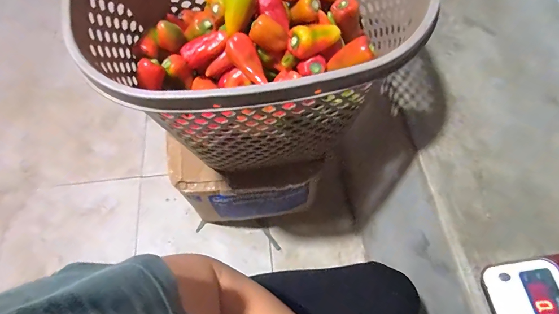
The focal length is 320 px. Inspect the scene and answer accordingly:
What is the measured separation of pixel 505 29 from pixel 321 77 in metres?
0.572

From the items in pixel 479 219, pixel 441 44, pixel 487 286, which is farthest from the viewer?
pixel 441 44

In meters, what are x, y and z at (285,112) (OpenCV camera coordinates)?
(0.008, -0.060, 0.431)

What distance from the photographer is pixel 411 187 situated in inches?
23.68

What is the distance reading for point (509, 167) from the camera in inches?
21.55

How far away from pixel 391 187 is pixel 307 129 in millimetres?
289

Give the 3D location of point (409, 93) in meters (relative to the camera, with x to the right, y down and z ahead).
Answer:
(0.249, -0.122, 0.612)

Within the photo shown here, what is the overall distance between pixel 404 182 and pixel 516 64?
1.089 feet

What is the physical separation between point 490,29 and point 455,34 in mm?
73

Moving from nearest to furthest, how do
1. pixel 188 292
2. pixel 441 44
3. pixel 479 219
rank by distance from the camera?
pixel 188 292 < pixel 479 219 < pixel 441 44

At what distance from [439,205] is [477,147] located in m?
0.136

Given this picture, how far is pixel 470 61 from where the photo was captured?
2.133 feet

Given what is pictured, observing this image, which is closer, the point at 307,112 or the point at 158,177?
the point at 307,112

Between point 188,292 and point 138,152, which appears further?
point 138,152

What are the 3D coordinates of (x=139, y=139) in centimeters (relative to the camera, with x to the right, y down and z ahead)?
(-47.5, -5.8, 107.7)

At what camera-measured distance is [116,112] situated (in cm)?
109.1

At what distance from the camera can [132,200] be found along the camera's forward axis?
101.3 centimetres

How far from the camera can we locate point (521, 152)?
1.843 feet

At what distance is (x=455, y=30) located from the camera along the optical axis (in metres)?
0.690

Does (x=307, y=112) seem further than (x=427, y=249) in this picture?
No

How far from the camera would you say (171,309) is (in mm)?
194

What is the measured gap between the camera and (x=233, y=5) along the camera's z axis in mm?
464

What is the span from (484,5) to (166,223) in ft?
3.295
